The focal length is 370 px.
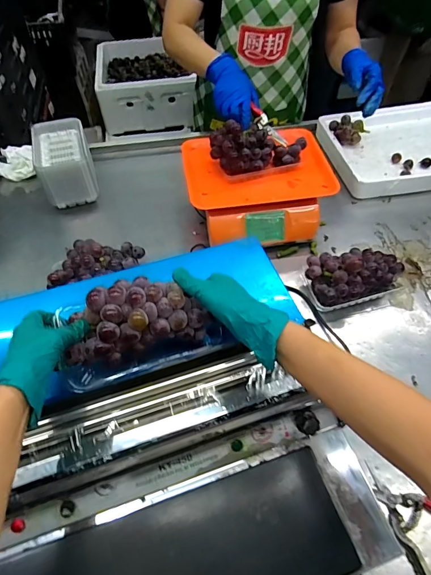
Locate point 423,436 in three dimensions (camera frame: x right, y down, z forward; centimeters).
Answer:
(16.0, 11.5, 28.8)

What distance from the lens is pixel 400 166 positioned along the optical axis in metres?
1.008

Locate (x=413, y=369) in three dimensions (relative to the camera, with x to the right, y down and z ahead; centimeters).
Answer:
(34.7, 14.3, 65.5)

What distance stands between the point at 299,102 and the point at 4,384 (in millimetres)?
1134

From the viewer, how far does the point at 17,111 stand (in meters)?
1.143

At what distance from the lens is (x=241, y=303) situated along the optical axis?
0.392 meters

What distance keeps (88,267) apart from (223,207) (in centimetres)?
28.8

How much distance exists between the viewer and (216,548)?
15.60 inches

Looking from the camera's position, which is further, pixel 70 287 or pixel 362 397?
pixel 70 287

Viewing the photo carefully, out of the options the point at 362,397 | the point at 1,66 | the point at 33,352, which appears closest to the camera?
the point at 362,397

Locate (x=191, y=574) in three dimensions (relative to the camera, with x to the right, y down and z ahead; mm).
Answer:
(-24, 296, 386)

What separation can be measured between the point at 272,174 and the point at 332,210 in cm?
22.2

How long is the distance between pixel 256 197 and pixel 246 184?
40mm

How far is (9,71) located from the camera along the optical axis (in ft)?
3.710

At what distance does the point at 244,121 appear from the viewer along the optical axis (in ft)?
2.665

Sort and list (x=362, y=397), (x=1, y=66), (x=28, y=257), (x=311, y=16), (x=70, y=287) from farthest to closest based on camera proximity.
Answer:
1. (x=1, y=66)
2. (x=311, y=16)
3. (x=28, y=257)
4. (x=70, y=287)
5. (x=362, y=397)

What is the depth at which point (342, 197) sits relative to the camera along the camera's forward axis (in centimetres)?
96.3

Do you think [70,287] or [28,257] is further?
[28,257]

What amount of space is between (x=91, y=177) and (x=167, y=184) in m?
0.208

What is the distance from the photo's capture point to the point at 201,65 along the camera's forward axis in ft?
3.062

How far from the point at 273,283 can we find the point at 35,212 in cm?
66.4

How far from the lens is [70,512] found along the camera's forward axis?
0.408m

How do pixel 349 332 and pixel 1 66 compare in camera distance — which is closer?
pixel 349 332
